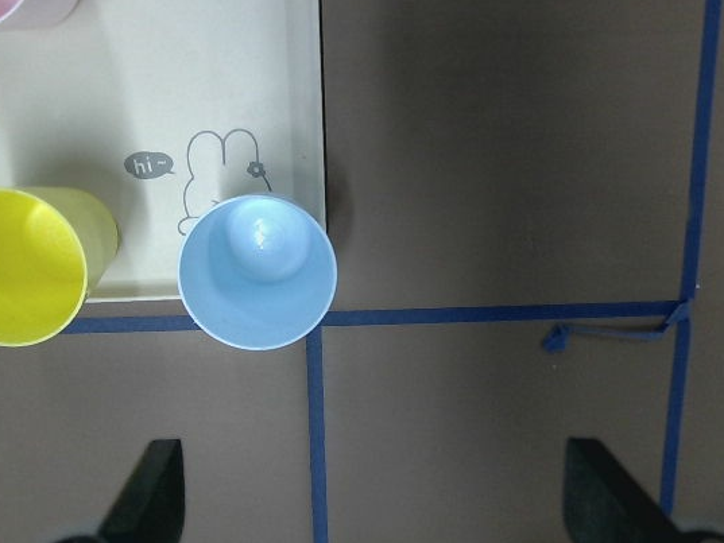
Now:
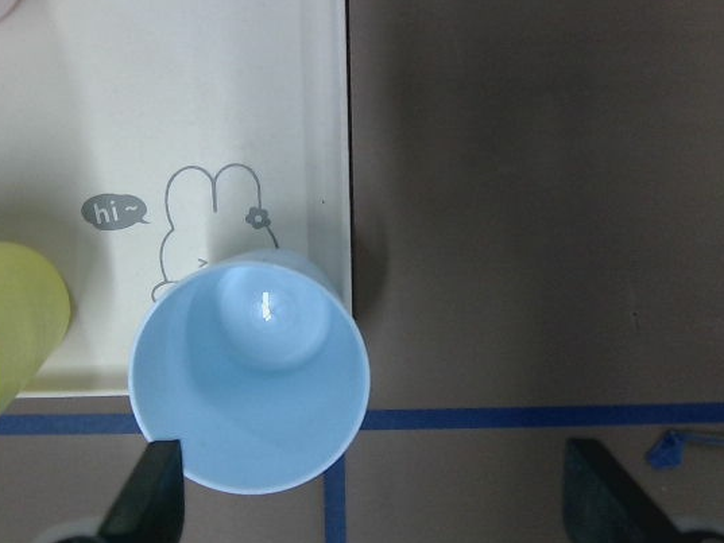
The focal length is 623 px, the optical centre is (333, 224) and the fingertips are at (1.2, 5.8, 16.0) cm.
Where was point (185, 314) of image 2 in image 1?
[207, 239]
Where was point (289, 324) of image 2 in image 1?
[280, 247]
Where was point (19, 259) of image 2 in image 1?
[83, 199]
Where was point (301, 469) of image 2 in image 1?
[292, 335]
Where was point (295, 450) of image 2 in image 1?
[285, 326]
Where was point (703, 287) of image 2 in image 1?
[582, 219]
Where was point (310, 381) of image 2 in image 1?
[297, 285]
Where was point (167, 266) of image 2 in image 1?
[189, 205]
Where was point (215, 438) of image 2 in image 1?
[232, 318]
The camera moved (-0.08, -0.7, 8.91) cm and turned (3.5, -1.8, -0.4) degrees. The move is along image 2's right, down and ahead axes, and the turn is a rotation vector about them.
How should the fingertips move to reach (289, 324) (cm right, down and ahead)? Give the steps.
In image 1: (280, 247)
Lens distortion: small
With the camera's turn undone = (280, 247) rotated by (-3.5, 1.8, 0.4) degrees = (299, 285)
Disparity in y = 285 - 324 = -39 px
Pixels from centre = 285 - 224 = 61 px
Depth = (focal length * move down - pixels from centre * move ahead) / disparity = (623 * (-0.7) - 61 * 8.91) / (-39) = (-436.1 - 543.51) / (-39) = -979.61 / (-39) = 25.1 cm
Right of the camera = (x - centre x) * depth / focal length = (289 - 333) * 25.1 / 623 = -1.8 cm
Down from the camera = (y - centre y) * depth / focal length = (324 - 224) * 25.1 / 623 = 4.0 cm
From the fingertips = (right, down, depth) - fingertips = (-1.8, 4.0, 25.1) - (1.2, 5.8, 16.0) = (-3.0, -1.8, 9.1) cm
Between the fingers? no
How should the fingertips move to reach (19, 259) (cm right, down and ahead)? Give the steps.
In image 1: (83, 199)
Lens distortion: small
With the camera's turn undone = (83, 199) rotated by (-3.5, 1.8, 0.4) degrees = (106, 235)
Disparity in x = 106 - 19 = 87 px
Pixels from centre = 106 - 333 = -227 px
Depth = (focal length * move right - pixels from centre * move ahead) / disparity = (623 * (-0.08) - (-227) * 8.91) / 87 = (-49.84 - (-2022.57)) / 87 = 1972.73 / 87 = 22.7 cm
Right of the camera = (x - centre x) * depth / focal length = (19 - 333) * 22.7 / 623 = -11.4 cm
Down from the camera = (y - centre y) * depth / focal length = (259 - 224) * 22.7 / 623 = 1.3 cm
From the fingertips = (right, down, depth) - fingertips = (-11.4, 1.3, 22.7) - (1.2, 5.8, 16.0) = (-12.6, -4.5, 6.7) cm
Between the fingers? no
